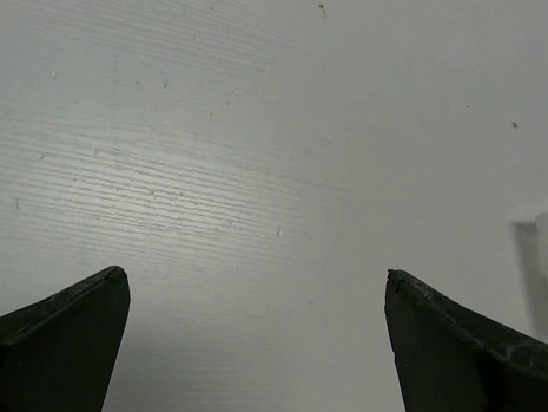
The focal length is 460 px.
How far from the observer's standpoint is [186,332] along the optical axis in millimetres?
294

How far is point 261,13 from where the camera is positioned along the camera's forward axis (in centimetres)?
34.2

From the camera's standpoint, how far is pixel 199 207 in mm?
308

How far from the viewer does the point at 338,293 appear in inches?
13.25

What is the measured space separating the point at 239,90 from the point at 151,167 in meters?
0.084

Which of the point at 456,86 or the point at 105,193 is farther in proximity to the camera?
the point at 456,86

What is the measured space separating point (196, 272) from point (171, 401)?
0.272ft

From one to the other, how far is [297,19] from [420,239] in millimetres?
194

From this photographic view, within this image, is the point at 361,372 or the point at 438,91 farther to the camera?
the point at 438,91

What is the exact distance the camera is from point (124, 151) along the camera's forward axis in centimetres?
29.5

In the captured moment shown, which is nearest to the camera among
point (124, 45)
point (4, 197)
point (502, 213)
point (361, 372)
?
point (4, 197)

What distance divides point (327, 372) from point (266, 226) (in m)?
0.113

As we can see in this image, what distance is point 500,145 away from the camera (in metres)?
0.411

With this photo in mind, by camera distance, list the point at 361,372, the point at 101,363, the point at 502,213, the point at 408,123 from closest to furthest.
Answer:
1. the point at 101,363
2. the point at 361,372
3. the point at 408,123
4. the point at 502,213

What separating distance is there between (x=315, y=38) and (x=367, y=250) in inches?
6.52

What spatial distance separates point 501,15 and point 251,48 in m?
0.252

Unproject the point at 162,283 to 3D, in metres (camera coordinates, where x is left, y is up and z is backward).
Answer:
(0.071, -0.050, -0.293)

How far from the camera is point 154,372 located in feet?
0.933

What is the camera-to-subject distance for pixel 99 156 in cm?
29.0

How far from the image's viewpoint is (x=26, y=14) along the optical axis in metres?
0.285

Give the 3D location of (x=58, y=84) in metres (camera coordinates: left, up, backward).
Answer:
(0.133, 0.075, -0.286)

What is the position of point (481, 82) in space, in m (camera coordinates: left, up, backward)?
(-0.183, 0.109, -0.412)

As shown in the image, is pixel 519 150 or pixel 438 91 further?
pixel 519 150
